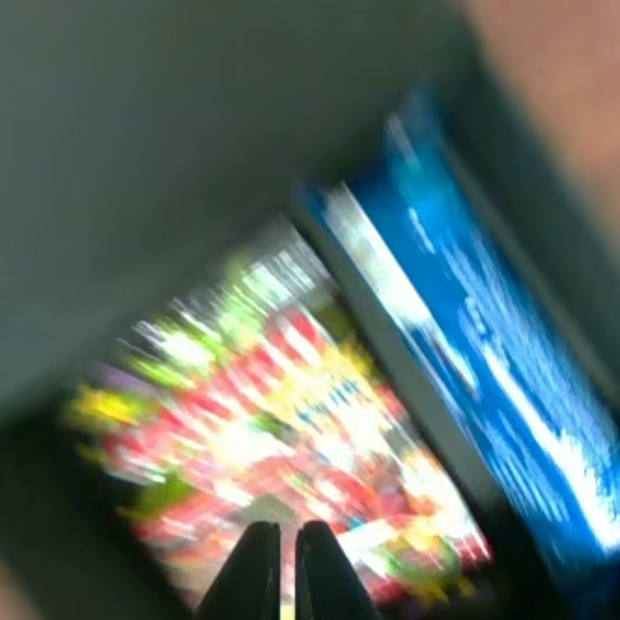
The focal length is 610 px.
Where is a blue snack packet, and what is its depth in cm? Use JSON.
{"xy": [462, 309], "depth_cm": 19.8}
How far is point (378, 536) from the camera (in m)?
0.243
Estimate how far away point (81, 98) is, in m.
0.238
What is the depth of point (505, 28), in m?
0.224
